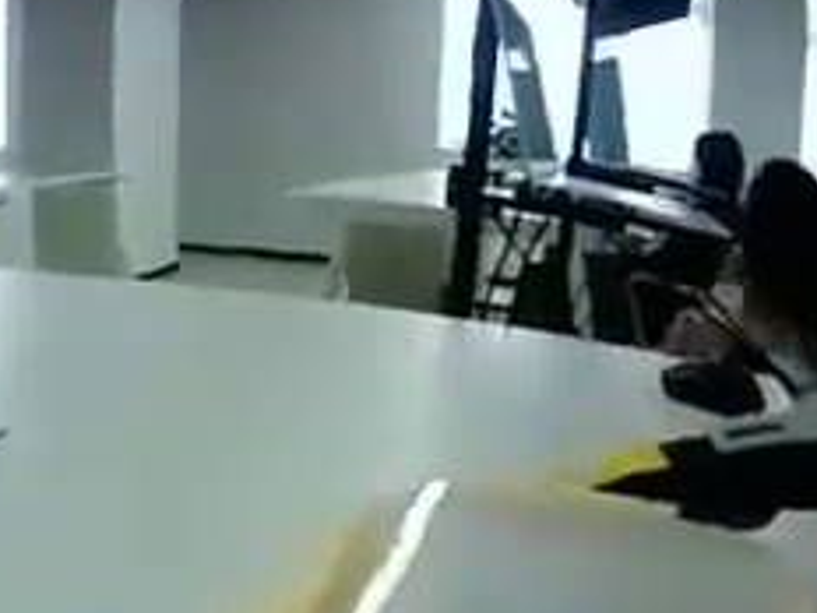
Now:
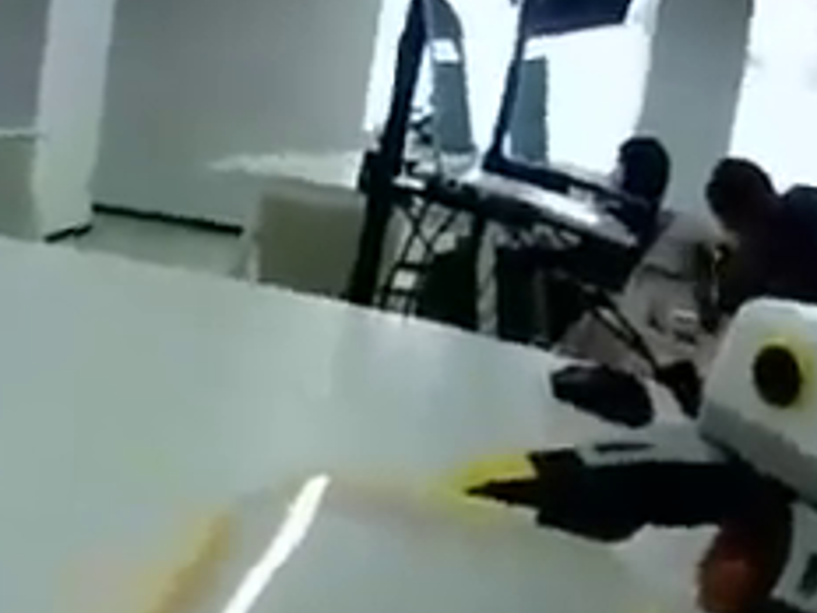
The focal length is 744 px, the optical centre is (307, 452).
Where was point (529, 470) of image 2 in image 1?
[662, 461]
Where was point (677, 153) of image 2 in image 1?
[750, 143]
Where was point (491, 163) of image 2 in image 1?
[574, 168]
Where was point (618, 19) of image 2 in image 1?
[681, 12]
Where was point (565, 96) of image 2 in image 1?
[637, 95]
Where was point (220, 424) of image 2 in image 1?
[329, 442]
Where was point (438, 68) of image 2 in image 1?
[513, 77]
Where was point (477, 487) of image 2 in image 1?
[607, 484]
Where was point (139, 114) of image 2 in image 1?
[216, 151]
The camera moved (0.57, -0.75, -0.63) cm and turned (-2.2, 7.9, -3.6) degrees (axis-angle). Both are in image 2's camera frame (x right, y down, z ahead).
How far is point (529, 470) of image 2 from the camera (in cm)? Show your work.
Same point in image 1: (662, 461)
Lens distortion: too large to triangulate
Depth by eye ≈ 27.7 cm
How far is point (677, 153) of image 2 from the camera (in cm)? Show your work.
Same point in image 1: (750, 143)
Lens distortion: too large to triangulate
Depth by eye ≈ 411.3 cm
